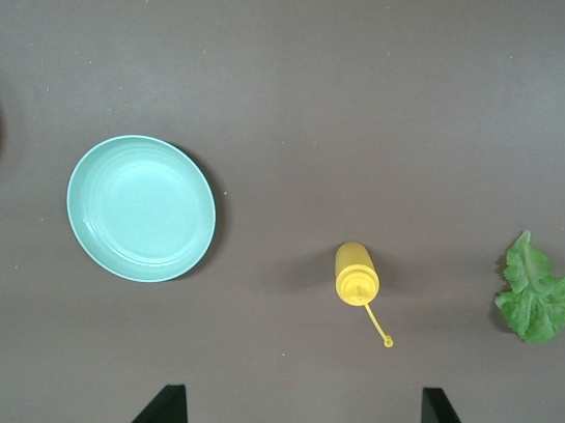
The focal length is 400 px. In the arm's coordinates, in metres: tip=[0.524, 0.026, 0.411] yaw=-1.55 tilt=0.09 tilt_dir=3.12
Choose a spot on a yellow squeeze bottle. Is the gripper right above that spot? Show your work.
Yellow squeeze bottle: at (357, 275)
Where the gripper would land: (324, 233)
Offset right in the image ~ 0.037 m
Offset up in the image ~ -0.023 m
Image right, in the arm's axes = (cos(yaw), sin(yaw)) = (cos(-1.55), sin(-1.55)) = (0.021, -1.000)
Image up, in the arm's axes = (-sin(yaw), cos(yaw)) = (1.000, 0.021)
Move = offset right * image right + offset up * image up = 0.037 * (0.021, -1.000) + (-0.023) * (1.000, 0.021) = (-0.022, -0.037) m
Goal = tip + move = (0.524, 0.026) + (-0.022, -0.037) = (0.502, -0.011) m
Length of the move = sqrt((-0.022)**2 + (-0.037)**2) = 0.043 m
Lined up (within 0.02 m)? 0.043 >= 0.02, so no
